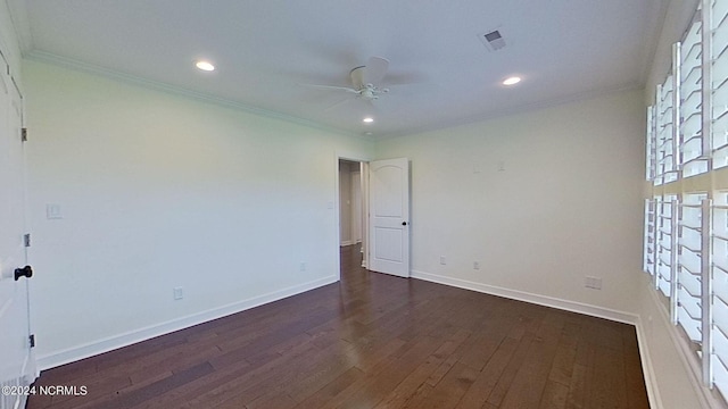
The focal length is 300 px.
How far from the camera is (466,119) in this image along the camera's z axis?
4.21 metres

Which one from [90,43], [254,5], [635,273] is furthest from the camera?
[635,273]

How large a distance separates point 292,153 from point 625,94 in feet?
12.7

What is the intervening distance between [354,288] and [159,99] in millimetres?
3297

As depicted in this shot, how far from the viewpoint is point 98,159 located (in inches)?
101

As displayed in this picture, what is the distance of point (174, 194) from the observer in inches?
119

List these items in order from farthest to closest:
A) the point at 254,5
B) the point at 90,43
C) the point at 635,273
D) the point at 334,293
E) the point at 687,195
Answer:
the point at 334,293 → the point at 635,273 → the point at 90,43 → the point at 254,5 → the point at 687,195

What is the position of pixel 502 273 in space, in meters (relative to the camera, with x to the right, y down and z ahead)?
(1.86, 0.93, 3.99)

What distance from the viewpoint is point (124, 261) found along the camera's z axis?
272 cm

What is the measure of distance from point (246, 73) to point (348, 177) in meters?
5.83

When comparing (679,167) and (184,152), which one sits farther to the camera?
(184,152)

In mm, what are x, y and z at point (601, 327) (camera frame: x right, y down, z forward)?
(2413, 1256, 3010)

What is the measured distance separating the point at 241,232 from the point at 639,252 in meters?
4.35

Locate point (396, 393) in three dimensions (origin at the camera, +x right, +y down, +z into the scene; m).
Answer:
(0.22, 1.30, 2.03)

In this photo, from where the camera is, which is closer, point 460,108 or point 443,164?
point 460,108

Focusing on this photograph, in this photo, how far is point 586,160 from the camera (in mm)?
3340

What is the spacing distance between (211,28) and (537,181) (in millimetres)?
3729

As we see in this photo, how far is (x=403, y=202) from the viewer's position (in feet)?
16.3

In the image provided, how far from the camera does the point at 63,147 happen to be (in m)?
2.40

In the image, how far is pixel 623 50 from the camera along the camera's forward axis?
232cm

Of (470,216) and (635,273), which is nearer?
(635,273)

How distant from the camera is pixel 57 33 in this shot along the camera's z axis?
2.03 m

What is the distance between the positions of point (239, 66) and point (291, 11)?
960 mm
